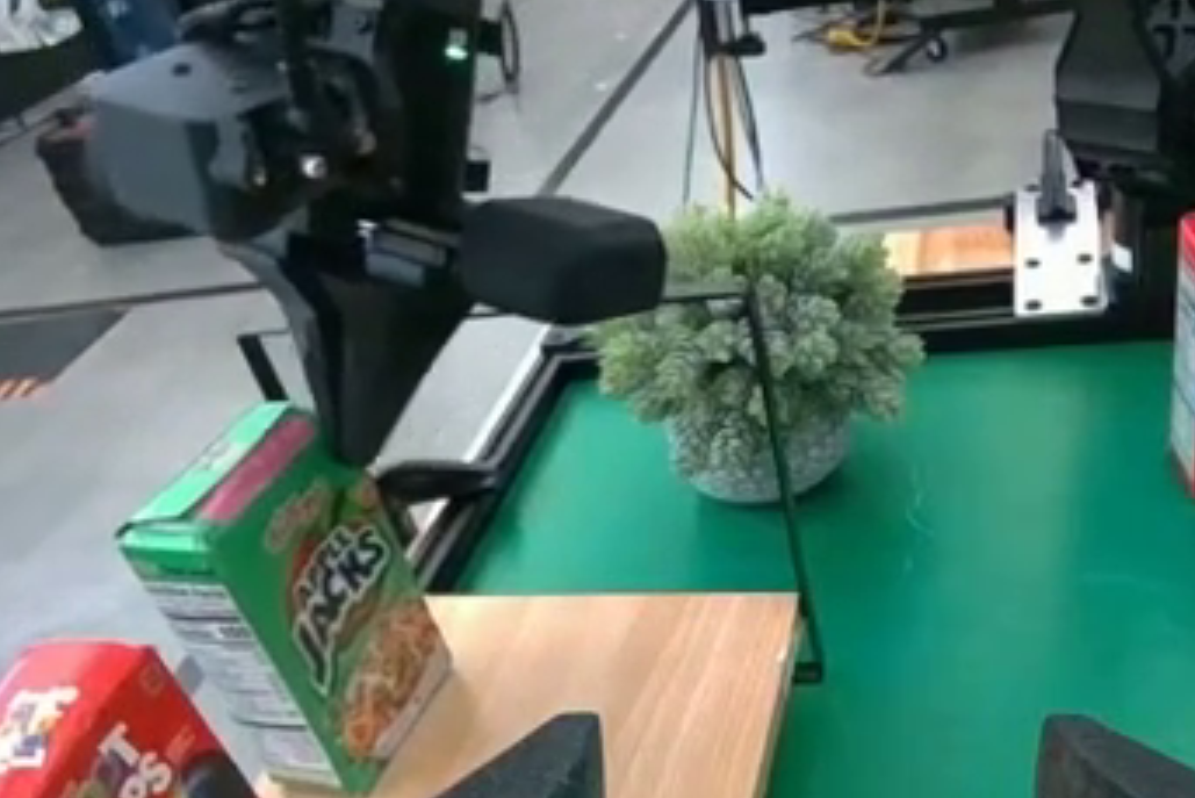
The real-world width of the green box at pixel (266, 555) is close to 81 millimeters.
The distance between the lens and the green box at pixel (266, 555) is 355 millimeters.
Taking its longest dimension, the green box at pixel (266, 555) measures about 126 millimeters.
